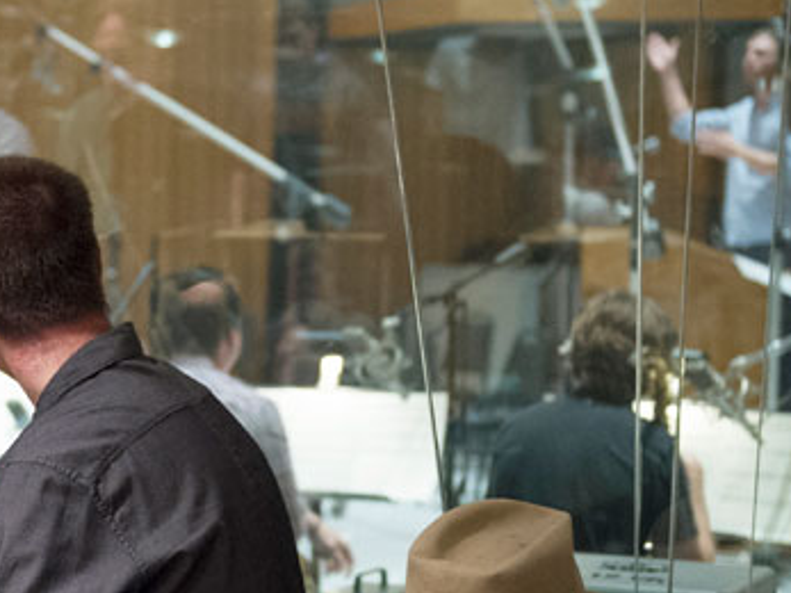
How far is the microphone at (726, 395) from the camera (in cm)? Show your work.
Opposite edges: (682, 349), (758, 442)
Physical span across the view ≈ 20.9 cm
Span in the image = √((758 - 682)² + (442 - 349)²) = 120 px
Focal length ≈ 1850 px
Depth = focal length · physical span / span in the image = 1850 · 20.9 / 120 = 322.2 cm
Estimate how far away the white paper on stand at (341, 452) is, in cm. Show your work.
Opposite edges: (259, 391), (445, 405)
Physical span across the view ≈ 37.8 cm
Span in the image = √((445 - 259)² + (405 - 391)²) = 187 px
Depth = focal length · physical span / span in the image = 1850 · 37.8 / 187 = 374.0 cm
